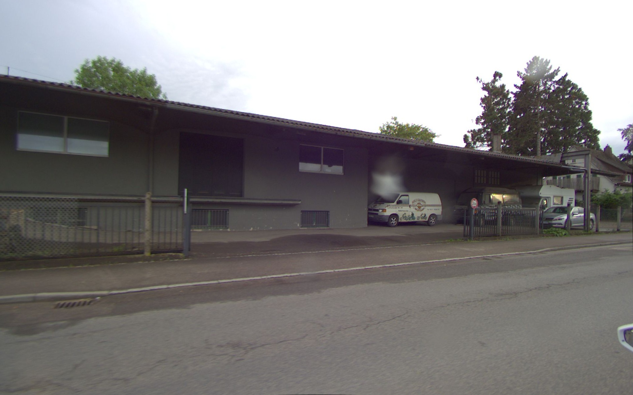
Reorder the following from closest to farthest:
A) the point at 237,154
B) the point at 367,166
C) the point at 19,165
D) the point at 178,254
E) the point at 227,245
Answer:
the point at 178,254 < the point at 227,245 < the point at 19,165 < the point at 237,154 < the point at 367,166

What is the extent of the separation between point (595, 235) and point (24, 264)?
22114mm

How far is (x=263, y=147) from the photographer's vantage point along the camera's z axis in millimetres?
14731

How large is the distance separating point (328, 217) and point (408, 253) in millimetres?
6858

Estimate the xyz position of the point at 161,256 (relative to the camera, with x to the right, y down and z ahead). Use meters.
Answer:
(-3.92, 1.35, 8.06)

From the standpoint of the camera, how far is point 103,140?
39.2 ft

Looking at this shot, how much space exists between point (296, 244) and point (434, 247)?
4735 millimetres

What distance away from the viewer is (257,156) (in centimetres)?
1458

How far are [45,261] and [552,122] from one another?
6680 centimetres

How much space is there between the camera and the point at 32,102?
35.6 feet

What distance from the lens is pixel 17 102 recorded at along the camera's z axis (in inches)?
418

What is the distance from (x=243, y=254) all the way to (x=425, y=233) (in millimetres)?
8861

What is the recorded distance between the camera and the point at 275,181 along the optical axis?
15.0 m

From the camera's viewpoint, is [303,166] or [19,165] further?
[303,166]

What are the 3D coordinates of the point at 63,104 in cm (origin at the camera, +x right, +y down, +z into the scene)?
(-887, -318, 1126)

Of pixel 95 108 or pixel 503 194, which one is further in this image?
pixel 503 194

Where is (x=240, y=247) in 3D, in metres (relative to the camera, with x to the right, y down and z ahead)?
(-2.38, 1.39, 9.85)

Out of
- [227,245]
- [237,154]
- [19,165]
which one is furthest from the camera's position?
[237,154]

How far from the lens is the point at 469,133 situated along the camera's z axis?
52318 millimetres

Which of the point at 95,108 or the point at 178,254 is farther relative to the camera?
the point at 95,108

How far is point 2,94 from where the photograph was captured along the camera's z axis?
10.5 metres

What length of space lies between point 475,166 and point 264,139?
16.8 metres

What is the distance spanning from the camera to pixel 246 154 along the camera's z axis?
14332 millimetres
